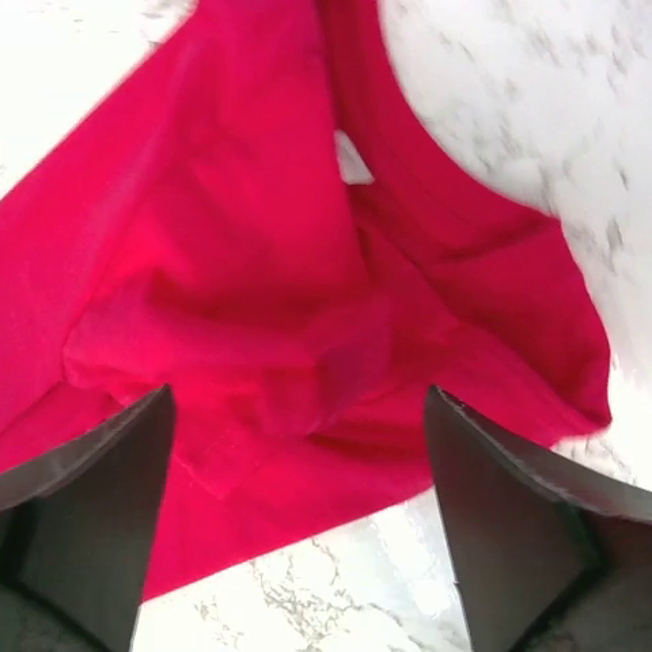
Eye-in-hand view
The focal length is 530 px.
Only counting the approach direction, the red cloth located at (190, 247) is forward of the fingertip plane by 10.8 centimetres.
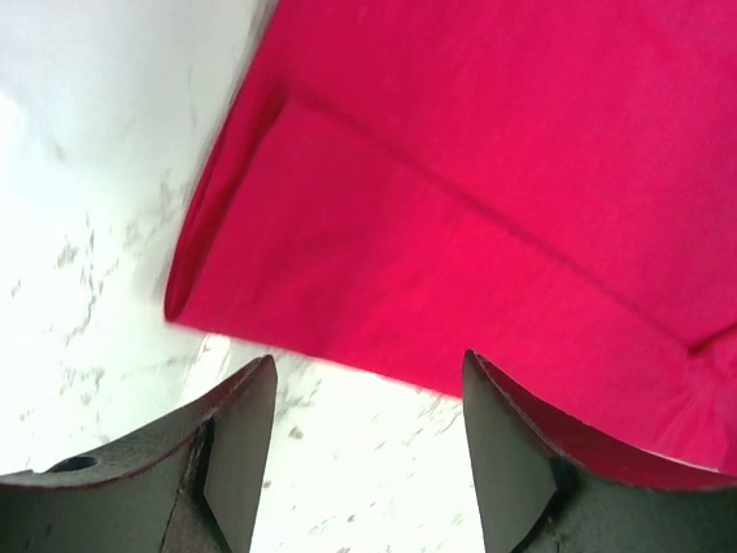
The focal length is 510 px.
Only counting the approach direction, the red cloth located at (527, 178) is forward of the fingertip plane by 15.4 centimetres.
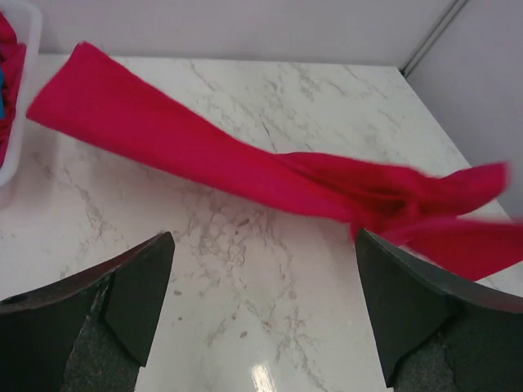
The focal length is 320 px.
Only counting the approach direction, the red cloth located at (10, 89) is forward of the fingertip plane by 27.5 centimetres.
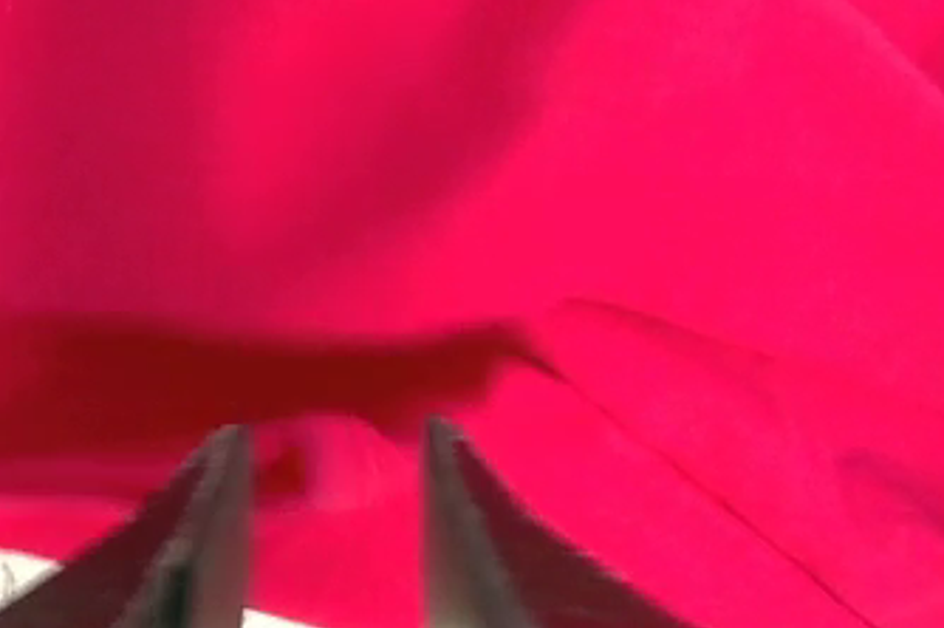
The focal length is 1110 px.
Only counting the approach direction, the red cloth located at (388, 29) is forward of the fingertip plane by 11.9 centimetres.
